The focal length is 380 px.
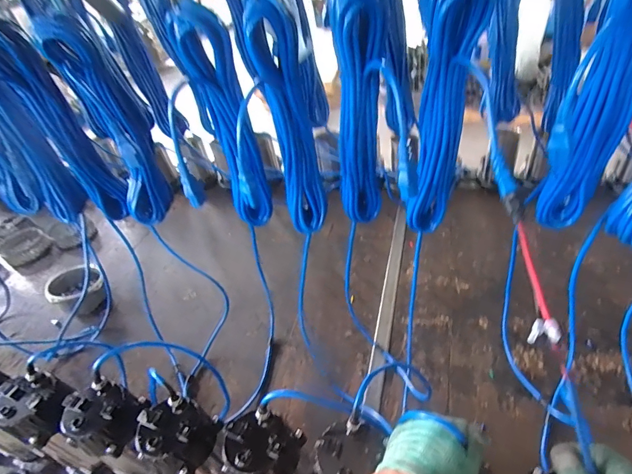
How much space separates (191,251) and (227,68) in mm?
821

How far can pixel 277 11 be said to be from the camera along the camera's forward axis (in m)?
0.467

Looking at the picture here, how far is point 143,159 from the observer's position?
0.697m

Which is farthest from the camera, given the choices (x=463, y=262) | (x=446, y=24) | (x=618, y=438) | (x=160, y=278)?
(x=160, y=278)

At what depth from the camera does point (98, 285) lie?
1.071 metres

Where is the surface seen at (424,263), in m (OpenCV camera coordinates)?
(0.297, 0.073, 1.008)

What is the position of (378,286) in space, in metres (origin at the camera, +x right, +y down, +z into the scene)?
(0.166, 0.131, 0.983)

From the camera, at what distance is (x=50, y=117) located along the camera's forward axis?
695mm

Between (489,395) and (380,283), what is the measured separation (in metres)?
0.383

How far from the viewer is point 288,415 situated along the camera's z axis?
0.756 meters

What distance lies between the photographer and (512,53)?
2.435ft

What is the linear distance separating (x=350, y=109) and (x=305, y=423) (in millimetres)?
591

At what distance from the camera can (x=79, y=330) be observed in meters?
1.032

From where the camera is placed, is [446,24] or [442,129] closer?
[446,24]

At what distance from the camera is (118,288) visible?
1127 mm

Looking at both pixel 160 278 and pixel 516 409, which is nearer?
pixel 516 409

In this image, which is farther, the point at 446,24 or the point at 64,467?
the point at 64,467

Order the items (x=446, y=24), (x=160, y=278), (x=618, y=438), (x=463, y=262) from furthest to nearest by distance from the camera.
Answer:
(x=160, y=278) > (x=463, y=262) > (x=618, y=438) > (x=446, y=24)

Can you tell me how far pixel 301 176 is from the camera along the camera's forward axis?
61.8 centimetres

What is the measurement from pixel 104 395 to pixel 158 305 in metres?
0.516

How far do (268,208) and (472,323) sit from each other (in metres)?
0.524

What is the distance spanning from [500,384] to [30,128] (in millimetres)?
967

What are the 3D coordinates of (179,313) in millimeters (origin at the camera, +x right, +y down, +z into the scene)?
(-357, 205, 1046)
